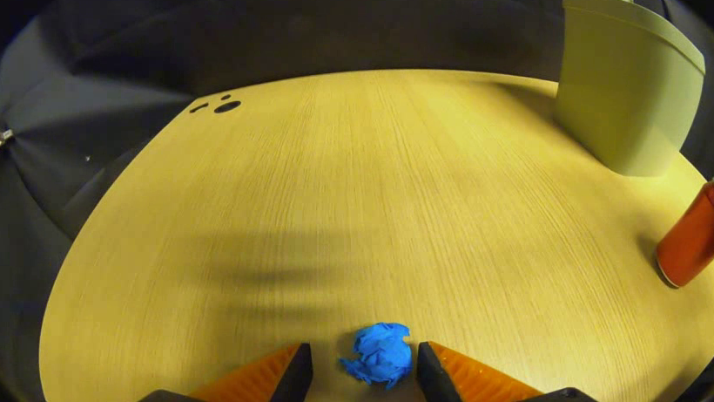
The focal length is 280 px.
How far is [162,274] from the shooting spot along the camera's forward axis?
185 millimetres

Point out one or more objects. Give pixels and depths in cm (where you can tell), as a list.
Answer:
- pale wood-grain desktop (358,201): 23.4 cm
- smooth sage-green plastic bin (623,99)
- orange cylindrical can (697,233)

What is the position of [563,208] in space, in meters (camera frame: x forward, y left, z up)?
(0.211, -0.195, -0.004)

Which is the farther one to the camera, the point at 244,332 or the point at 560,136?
the point at 560,136

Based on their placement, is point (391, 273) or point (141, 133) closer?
point (391, 273)

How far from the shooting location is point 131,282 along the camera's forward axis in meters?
0.178

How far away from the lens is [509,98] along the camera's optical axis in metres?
0.408

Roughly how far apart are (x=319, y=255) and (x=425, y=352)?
10.5cm

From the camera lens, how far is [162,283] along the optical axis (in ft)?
0.584

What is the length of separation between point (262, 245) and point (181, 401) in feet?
0.498

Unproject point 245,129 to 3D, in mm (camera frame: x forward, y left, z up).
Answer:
(365, 157, 118)

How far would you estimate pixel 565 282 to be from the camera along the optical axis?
155 millimetres

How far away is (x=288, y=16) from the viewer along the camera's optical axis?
383 mm

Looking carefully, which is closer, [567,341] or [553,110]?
[567,341]

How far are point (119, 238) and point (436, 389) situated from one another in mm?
326

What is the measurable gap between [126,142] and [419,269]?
672 millimetres

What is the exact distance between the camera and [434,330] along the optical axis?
14.4 centimetres

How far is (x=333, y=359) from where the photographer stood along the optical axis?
13.5cm
